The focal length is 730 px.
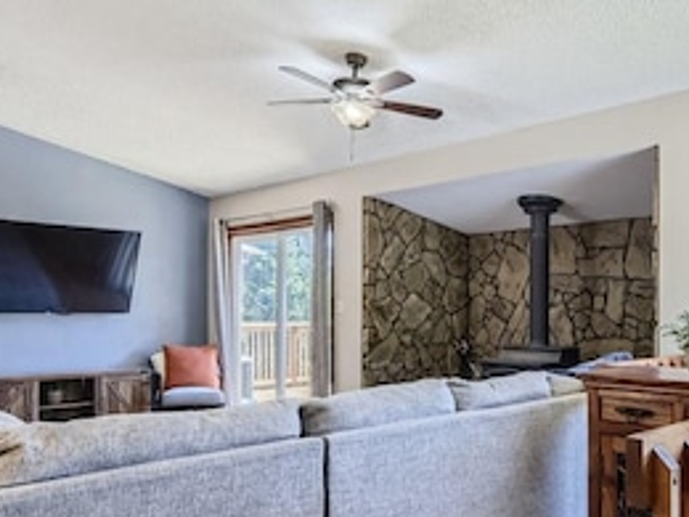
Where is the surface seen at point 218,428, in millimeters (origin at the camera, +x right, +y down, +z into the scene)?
(-343, 489, 2115)

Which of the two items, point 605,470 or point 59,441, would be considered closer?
point 59,441

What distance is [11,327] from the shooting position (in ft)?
22.1

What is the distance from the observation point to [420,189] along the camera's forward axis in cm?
549

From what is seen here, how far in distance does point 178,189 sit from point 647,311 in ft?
15.7

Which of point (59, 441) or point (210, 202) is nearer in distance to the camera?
point (59, 441)

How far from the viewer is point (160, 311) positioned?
7568mm

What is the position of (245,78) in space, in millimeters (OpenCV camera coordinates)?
(-558, -1071, 4624)

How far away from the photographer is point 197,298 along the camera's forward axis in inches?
309

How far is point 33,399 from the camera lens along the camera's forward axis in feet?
21.4

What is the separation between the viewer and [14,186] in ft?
22.3

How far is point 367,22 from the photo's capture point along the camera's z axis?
11.8ft

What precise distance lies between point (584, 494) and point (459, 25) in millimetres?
2280

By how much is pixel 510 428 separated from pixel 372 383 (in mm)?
3009

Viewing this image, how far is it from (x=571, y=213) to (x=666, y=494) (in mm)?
4569

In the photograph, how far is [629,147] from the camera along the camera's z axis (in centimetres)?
398

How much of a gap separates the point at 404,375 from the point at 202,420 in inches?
159

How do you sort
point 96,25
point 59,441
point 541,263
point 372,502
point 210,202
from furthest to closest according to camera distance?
1. point 210,202
2. point 541,263
3. point 96,25
4. point 372,502
5. point 59,441

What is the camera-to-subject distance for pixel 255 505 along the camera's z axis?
206cm

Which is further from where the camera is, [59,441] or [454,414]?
[454,414]

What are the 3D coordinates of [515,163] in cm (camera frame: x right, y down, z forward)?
(115, -62, 473)

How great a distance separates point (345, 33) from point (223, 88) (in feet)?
4.42

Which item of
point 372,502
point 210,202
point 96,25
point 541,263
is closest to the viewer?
point 372,502
